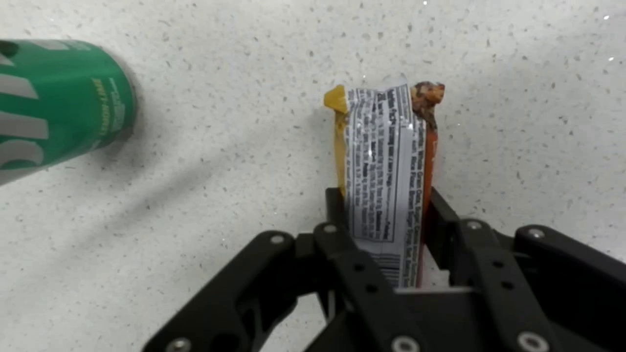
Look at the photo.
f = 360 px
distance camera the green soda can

The green soda can sits about 14.7cm away.

